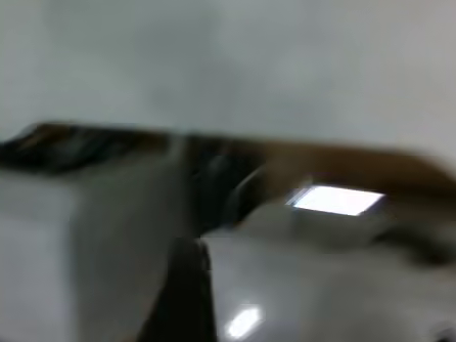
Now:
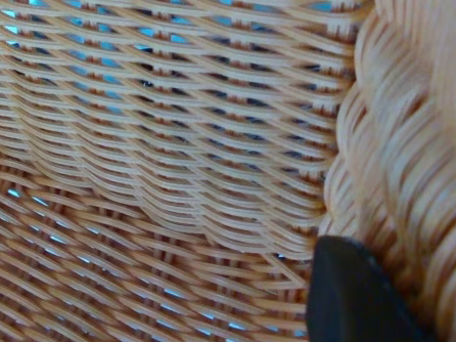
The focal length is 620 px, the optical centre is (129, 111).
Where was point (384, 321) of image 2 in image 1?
on the gripper
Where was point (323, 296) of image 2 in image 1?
on the gripper
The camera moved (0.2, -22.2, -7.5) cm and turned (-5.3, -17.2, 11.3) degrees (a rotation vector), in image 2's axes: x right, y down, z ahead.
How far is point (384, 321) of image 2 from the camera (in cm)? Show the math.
Match in image 1: it moves with the camera, so can't triangulate
Depth ≈ 9.3 cm
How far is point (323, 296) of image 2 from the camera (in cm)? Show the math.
Match in image 1: it moves with the camera, so can't triangulate
Depth ≈ 11.1 cm
